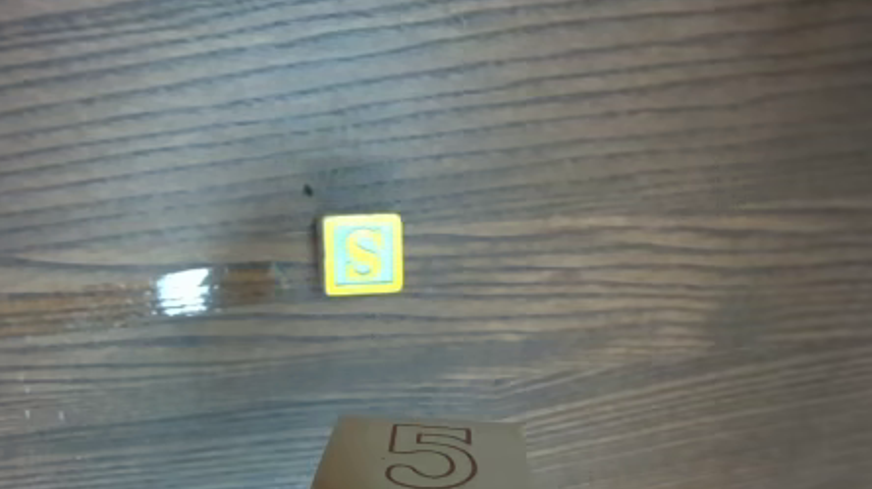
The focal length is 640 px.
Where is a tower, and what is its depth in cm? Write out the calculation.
Pixel: (360, 252)
Opposite edges: (317, 254), (403, 254)
Span in the image = 403 - 317 = 86 px
Actual span ≈ 3.3 cm
Distance from the camera = focal length · actual span / span in the image = 640 · 3.3 / 86 = 24.6 cm
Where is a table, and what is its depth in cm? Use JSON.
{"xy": [794, 205], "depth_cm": 31.1}
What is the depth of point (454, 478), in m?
0.090
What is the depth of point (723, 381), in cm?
32.3
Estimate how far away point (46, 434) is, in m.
0.264
